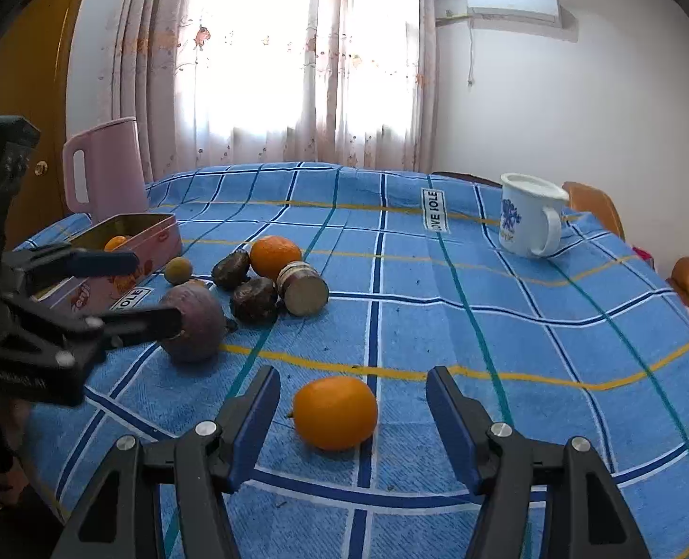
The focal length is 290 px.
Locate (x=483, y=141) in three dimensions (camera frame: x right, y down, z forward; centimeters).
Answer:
(116.2, -118.8, 206.4)

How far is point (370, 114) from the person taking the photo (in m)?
1.718

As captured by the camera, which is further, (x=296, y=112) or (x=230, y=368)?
(x=296, y=112)

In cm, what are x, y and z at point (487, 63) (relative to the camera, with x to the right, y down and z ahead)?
(117.1, -184.3, 171.5)

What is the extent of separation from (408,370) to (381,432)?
0.045 metres

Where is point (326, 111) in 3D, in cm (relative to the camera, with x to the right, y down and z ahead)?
(-10.4, -93.5, 142.3)

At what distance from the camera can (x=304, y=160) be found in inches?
57.01

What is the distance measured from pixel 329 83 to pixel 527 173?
1.672 metres

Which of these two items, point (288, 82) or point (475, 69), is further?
point (475, 69)

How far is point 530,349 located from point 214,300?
0.716 ft

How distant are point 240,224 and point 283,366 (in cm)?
27.8

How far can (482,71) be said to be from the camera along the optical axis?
1781mm

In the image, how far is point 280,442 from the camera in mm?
122

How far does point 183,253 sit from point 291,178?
0.242 metres

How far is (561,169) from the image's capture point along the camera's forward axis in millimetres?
1691

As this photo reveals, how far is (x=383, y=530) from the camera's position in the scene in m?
0.085

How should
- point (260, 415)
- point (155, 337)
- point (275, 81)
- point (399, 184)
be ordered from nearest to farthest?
point (260, 415) → point (155, 337) → point (399, 184) → point (275, 81)

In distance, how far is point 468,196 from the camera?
1.372 ft

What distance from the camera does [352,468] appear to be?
4.40 inches

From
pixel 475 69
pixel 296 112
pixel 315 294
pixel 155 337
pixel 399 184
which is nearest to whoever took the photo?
pixel 155 337

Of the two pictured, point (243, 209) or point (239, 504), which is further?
point (243, 209)

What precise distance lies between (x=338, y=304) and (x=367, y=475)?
0.449ft

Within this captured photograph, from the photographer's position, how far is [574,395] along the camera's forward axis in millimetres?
134
